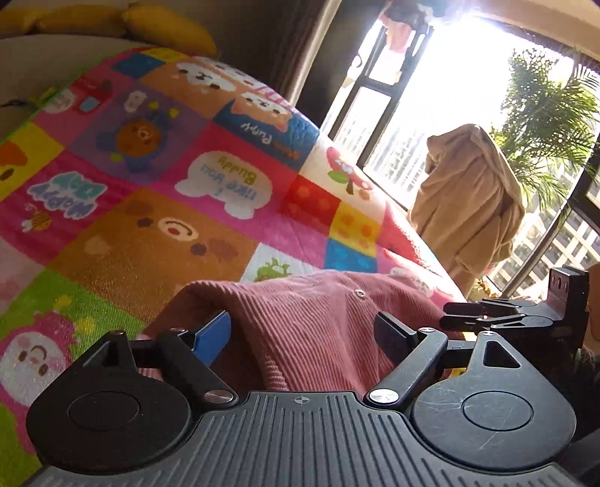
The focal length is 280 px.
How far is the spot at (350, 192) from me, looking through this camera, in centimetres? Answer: around 54.3 cm
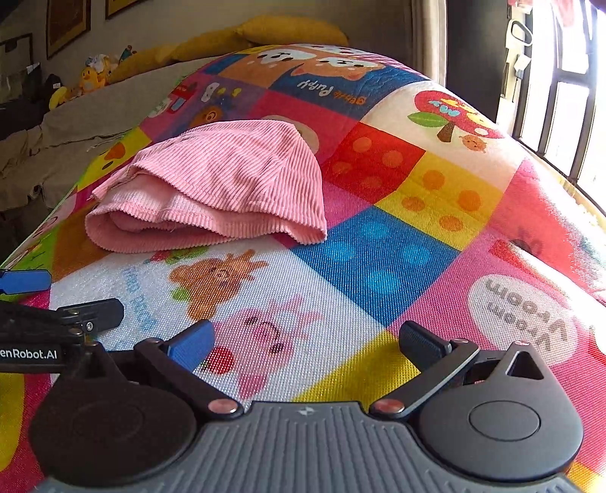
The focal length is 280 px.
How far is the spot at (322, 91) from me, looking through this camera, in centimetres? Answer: around 37.2 cm
